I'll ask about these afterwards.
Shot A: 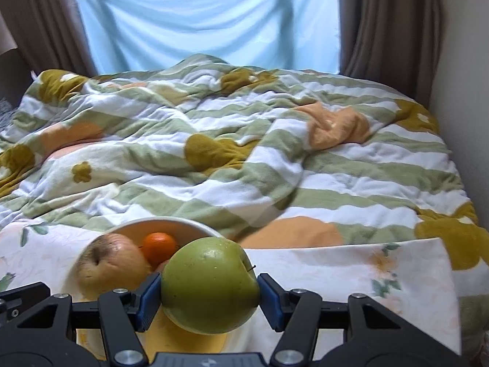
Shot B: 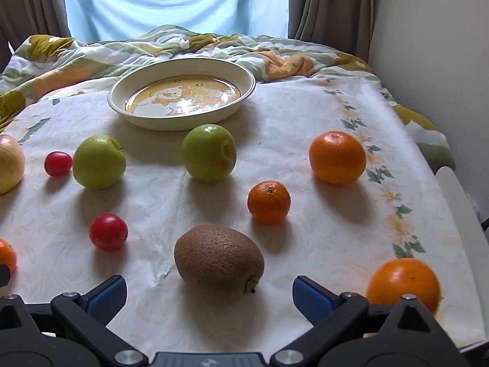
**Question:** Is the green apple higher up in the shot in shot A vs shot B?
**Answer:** No.

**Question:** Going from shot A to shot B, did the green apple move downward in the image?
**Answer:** No.

